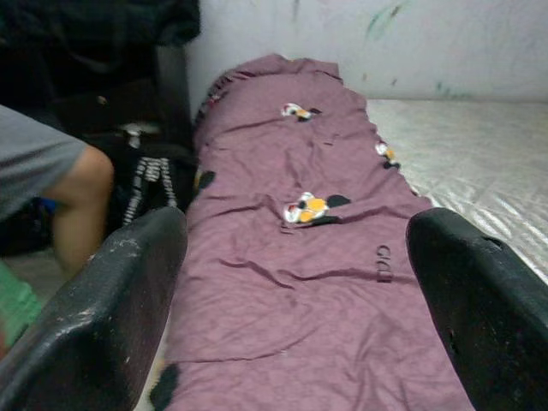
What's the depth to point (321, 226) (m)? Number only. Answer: 0.667
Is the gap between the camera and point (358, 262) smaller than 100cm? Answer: yes
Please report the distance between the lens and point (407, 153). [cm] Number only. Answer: 97.7
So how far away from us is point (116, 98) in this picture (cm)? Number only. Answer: 95.8
